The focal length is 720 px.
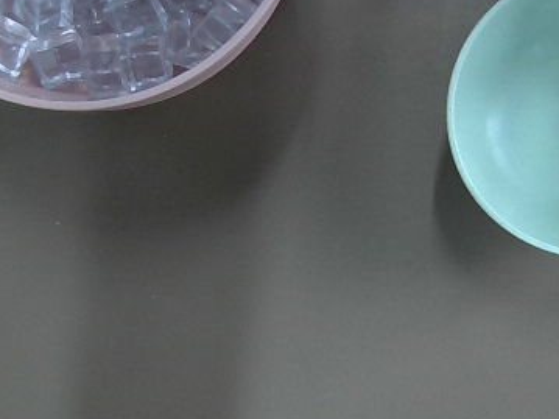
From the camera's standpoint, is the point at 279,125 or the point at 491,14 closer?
the point at 491,14

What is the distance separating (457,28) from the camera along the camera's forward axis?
39.3 centimetres

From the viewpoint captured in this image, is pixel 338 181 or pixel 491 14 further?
pixel 338 181

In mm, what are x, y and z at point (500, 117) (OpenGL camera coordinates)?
(117, 49, -380)

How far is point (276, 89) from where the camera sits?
399 millimetres

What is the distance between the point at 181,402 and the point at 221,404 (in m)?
0.022

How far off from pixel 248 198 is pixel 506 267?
0.476ft

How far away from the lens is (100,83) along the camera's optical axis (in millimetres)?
352

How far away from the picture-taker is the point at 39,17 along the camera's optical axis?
1.155 feet

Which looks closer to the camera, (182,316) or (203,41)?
(203,41)

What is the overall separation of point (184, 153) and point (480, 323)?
18.6 cm

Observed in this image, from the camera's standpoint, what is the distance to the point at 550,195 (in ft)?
1.231

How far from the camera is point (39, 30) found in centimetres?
35.2

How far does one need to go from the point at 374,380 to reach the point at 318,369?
31mm

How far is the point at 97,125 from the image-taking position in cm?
40.6

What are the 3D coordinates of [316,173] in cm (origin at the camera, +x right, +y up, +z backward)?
(2.0, 1.9, -39.4)

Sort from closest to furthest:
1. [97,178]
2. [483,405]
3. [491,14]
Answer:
[491,14]
[483,405]
[97,178]

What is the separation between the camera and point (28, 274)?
40.4 centimetres

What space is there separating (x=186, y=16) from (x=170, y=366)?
18.4 cm

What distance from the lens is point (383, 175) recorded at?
39.1 centimetres

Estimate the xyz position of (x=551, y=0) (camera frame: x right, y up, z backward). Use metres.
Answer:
(0.132, 0.101, -0.349)

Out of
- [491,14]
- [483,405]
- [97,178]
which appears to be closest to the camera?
[491,14]

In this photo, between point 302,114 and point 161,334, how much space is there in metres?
0.143
